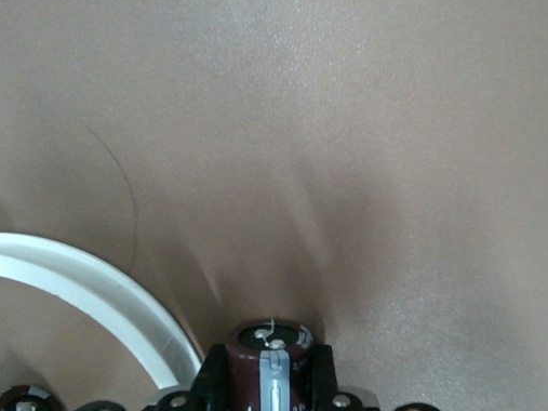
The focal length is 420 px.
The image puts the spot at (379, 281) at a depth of 15.4 cm.
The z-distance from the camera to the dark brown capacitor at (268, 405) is 13.0 cm.
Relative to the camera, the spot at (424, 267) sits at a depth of 15.1 cm.
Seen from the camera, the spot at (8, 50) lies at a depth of 15.5 cm.
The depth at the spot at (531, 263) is 14.7 cm.
